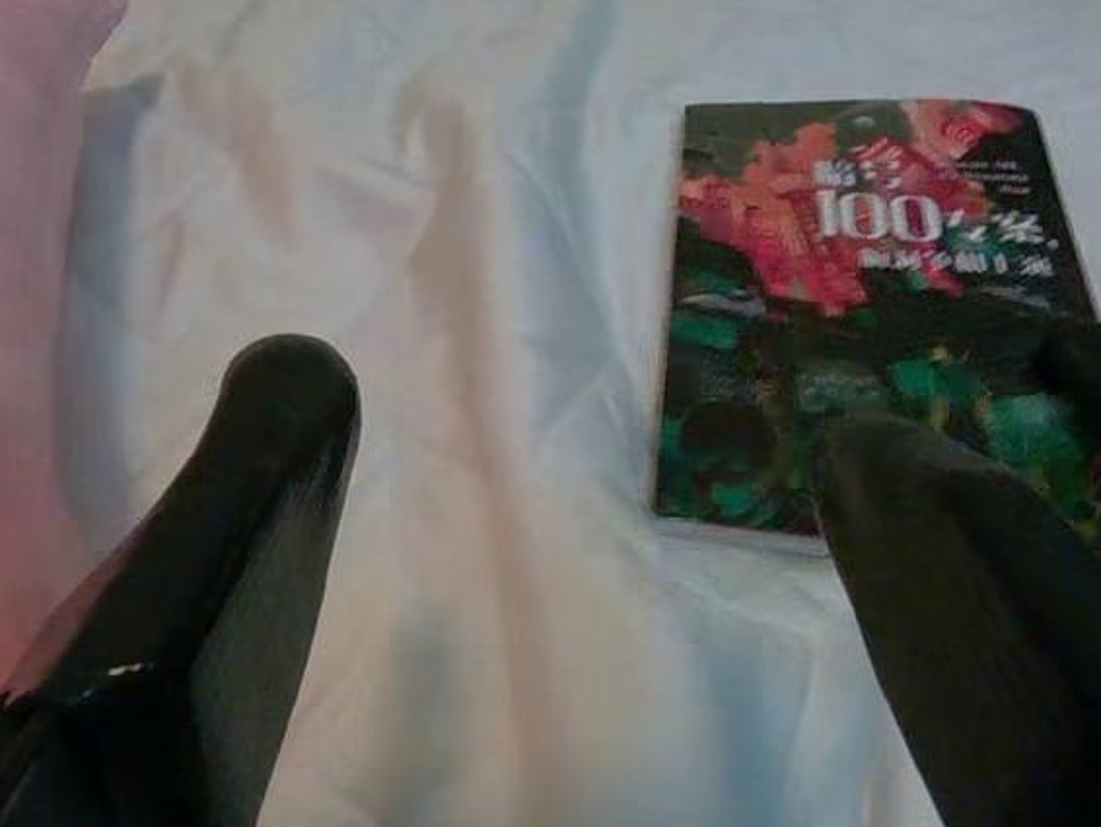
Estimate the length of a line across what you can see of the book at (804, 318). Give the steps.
Actual size ≈ 12.7 cm
Edges: (670, 314), (1051, 326)
Size in pixels = √((1051 − 670)² + (326 − 314)²) = 381 px
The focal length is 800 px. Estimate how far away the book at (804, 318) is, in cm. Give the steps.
Depth = focal length × actual size / size in pixels = 800 × 12.7 / 381 = 26.7 cm
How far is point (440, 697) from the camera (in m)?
0.215
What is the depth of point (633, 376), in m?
0.270
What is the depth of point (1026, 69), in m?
0.355
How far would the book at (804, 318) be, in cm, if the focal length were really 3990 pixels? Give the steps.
Depth = focal length × actual size / size in pixels = 3990 × 12.7 / 381 = 133.0 cm
